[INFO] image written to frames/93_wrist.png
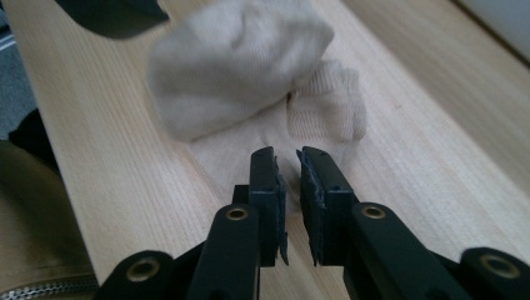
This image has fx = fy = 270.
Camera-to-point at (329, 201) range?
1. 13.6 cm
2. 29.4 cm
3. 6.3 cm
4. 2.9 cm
3
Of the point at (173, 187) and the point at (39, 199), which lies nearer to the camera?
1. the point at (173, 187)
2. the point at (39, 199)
1
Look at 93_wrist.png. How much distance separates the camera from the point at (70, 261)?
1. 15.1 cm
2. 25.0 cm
1
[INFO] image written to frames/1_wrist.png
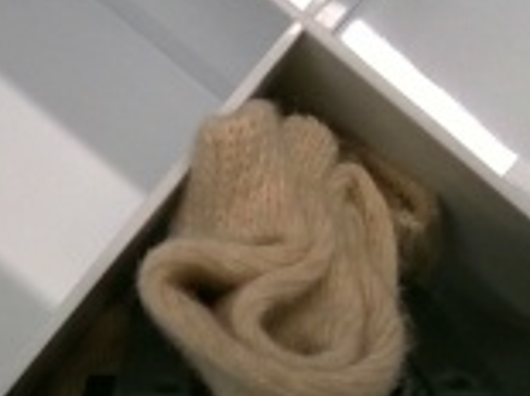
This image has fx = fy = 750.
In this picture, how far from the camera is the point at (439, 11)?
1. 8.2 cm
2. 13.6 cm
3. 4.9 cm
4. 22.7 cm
2
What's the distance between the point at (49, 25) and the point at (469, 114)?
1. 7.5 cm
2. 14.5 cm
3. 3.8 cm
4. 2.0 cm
1
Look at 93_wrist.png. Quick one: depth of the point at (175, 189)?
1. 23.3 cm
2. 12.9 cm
2
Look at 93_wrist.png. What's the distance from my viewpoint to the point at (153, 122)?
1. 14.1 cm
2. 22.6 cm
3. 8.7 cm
1
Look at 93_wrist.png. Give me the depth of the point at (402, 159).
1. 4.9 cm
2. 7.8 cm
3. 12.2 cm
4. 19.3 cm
3
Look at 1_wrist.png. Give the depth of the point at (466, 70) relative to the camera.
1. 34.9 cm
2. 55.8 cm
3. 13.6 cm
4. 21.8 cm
3
